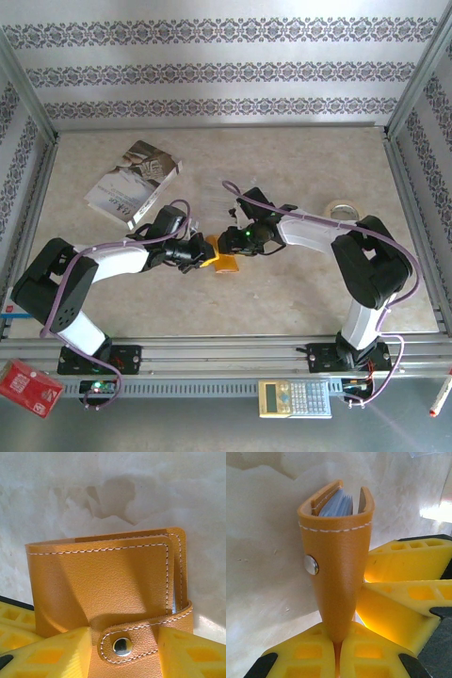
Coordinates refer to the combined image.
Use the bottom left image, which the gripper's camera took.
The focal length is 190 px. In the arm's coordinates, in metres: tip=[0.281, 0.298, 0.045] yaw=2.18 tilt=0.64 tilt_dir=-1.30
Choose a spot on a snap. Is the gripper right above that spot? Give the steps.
Snap: at (122, 646)
Where the gripper would land: (125, 636)
Error right in the picture ≈ 0.001 m
Error up in the picture ≈ -0.002 m
Picture right, in the arm's axes = (cos(yaw), sin(yaw)) = (cos(2.18), sin(2.18)) = (-0.572, 0.820)
Picture up, in the arm's axes = (-sin(yaw), cos(yaw)) = (-0.820, -0.572)
Move = error right · picture right + error up · picture up = 0.001 · (-0.572, 0.820) + (-0.002) · (-0.820, -0.572) = (0.001, 0.002) m
Goal = tip + move = (0.281, 0.298) + (0.001, 0.002) = (0.282, 0.300) m
Length of the move = √(0.001² + 0.002²) = 0.002 m
Lined up (within 0.02 m)? 0.002 < 0.02, so yes
